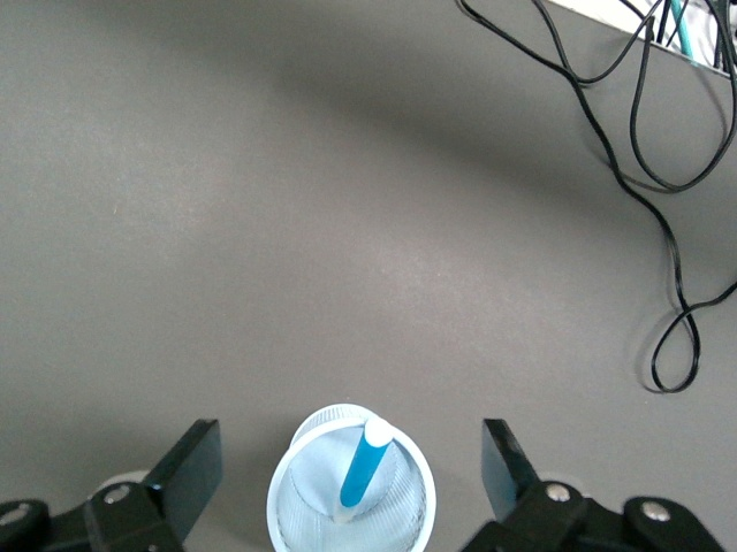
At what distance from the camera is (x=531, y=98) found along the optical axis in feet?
1.312

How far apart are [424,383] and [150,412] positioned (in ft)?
0.667

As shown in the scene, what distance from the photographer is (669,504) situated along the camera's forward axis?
9.6cm

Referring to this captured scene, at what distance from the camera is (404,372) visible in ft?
1.128

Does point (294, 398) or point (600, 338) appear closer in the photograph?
point (294, 398)

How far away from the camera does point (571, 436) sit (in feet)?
1.138

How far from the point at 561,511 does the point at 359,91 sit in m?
0.362

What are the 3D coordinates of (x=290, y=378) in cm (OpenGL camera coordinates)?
(-6.1, -7.6, -33.5)

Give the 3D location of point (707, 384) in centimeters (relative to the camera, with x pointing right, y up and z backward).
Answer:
(27.8, -8.9, -36.5)

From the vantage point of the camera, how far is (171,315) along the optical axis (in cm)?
33.5

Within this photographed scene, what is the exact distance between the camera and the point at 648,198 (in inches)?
15.43

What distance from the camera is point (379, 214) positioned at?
36.6 cm

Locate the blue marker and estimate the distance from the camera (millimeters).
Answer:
(364, 466), 238 millimeters

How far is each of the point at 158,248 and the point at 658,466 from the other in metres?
0.428

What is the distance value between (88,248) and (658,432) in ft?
1.545

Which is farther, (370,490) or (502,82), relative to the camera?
(502,82)

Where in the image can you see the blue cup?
(303, 507)

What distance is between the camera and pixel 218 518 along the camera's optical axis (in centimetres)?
31.3

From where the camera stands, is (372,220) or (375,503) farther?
(372,220)
